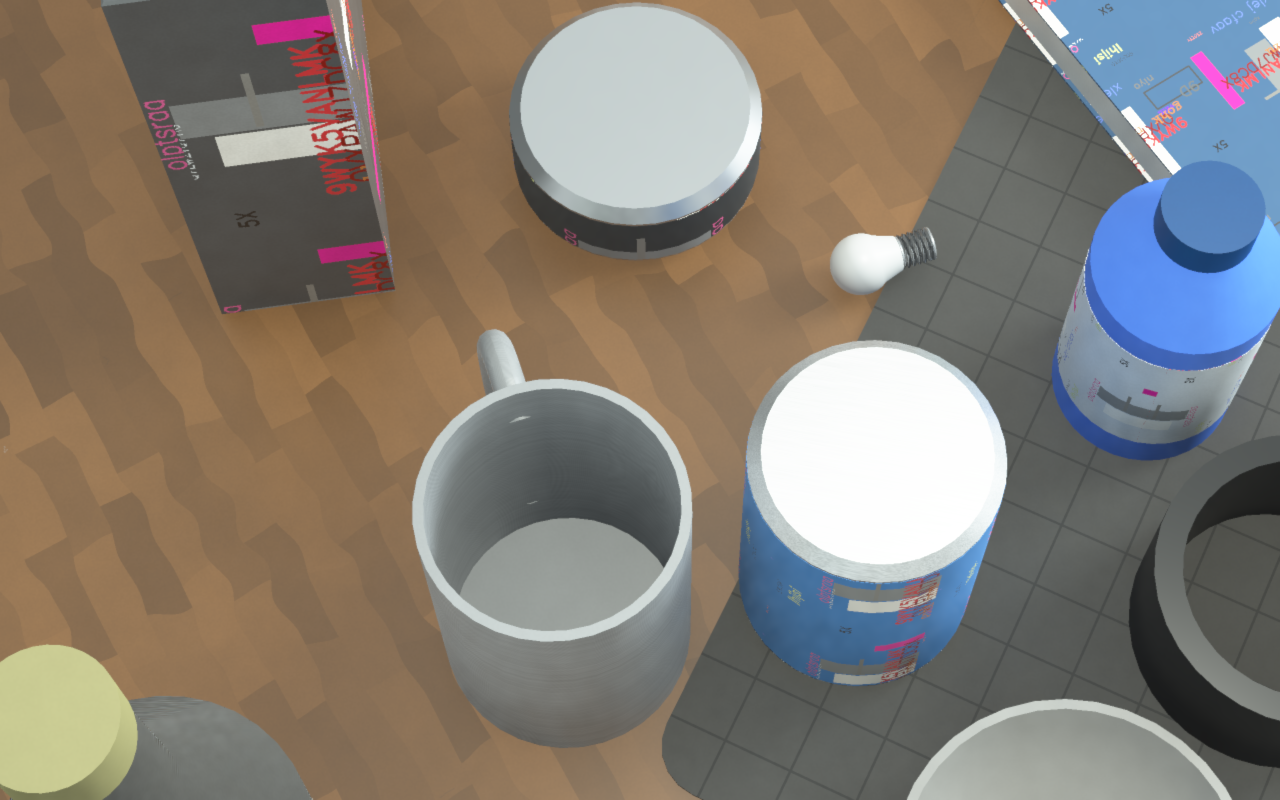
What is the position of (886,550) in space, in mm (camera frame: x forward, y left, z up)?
(711, -69, -42)

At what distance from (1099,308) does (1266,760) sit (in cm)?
15.1

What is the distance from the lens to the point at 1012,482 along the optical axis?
83.6cm

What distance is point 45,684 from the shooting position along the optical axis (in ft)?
1.647

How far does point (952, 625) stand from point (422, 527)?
0.178 metres

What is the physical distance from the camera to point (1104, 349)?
0.783m

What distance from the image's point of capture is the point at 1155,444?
2.708 feet

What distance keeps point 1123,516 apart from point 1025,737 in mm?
93

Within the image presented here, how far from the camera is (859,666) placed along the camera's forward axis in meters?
0.785

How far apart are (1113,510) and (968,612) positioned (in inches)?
2.36

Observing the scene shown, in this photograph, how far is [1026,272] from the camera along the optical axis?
0.865 meters

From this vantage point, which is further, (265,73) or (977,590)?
(977,590)

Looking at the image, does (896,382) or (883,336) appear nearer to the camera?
(896,382)

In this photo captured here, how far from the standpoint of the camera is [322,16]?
2.305 ft

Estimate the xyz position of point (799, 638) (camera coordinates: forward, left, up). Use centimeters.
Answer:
(77.8, -4.9, -7.3)

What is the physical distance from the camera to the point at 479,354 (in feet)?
2.540

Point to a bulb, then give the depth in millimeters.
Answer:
[878, 259], 847 millimeters
